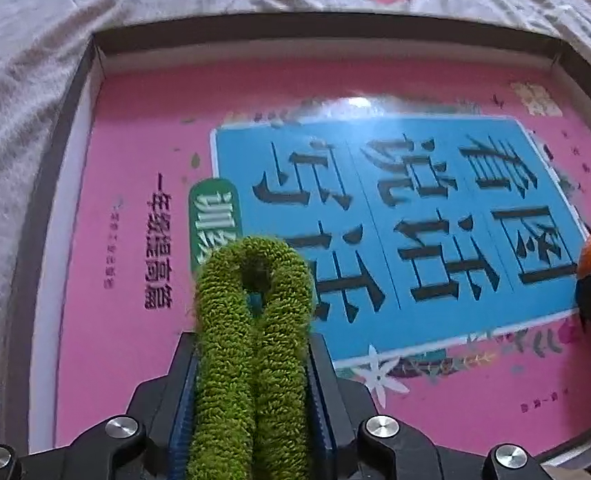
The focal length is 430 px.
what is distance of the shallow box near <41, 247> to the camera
~0.13 m

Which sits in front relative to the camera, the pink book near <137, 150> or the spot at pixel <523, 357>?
the spot at pixel <523, 357>

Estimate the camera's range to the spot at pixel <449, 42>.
~0.23 m

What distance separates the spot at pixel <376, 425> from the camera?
~0.08 m

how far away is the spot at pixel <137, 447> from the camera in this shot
~0.07 m

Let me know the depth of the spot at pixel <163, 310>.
~0.14 m

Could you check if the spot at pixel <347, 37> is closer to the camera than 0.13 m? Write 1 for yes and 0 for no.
0

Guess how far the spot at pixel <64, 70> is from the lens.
~0.20 m

